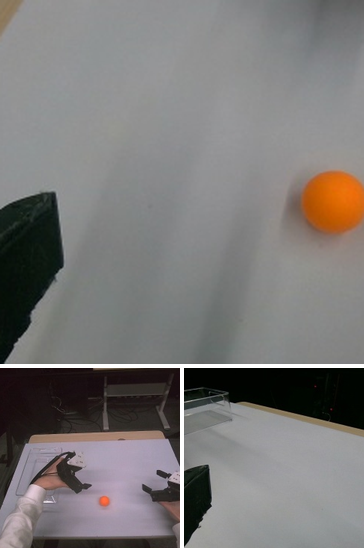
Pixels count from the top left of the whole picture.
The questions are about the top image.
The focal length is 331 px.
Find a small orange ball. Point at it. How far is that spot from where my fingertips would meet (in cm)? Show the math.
Where the fingertips would meet: at (220, 203), depth ≈ 11.4 cm
Small orange ball: at (334, 200), depth ≈ 20.0 cm
Ahead = object depth - fingertip depth = 20.0 - 11.4 = 8.6 cm
Right of the fingertips ≈ 7.6 cm
Down from the fingertips ≈ 0.4 cm
Straight-line distance = √(ahead² + right² + down²) = √(8.6² + 7.6² + 0.4²) = 11.5 cm
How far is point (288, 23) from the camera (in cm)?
31.0
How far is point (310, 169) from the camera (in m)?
0.250
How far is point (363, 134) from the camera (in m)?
0.252
